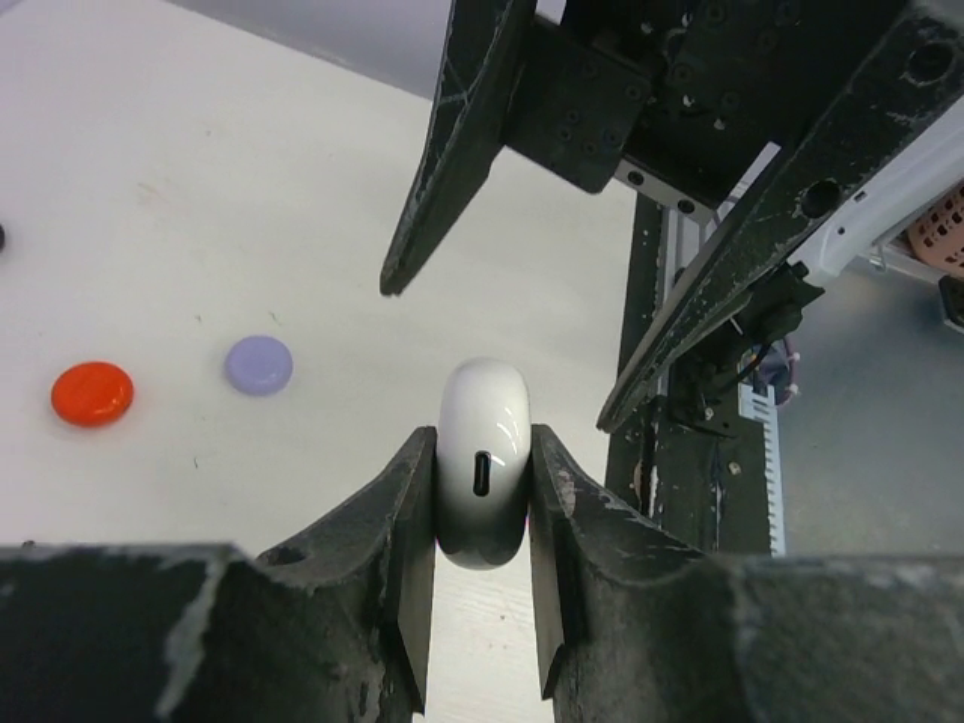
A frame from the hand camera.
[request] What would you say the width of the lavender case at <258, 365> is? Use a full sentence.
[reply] The physical width of the lavender case at <258, 365> comes out to 5.0 centimeters.
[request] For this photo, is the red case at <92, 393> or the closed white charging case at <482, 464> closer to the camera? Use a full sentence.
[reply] Of the red case at <92, 393> and the closed white charging case at <482, 464>, the camera is closer to the closed white charging case.
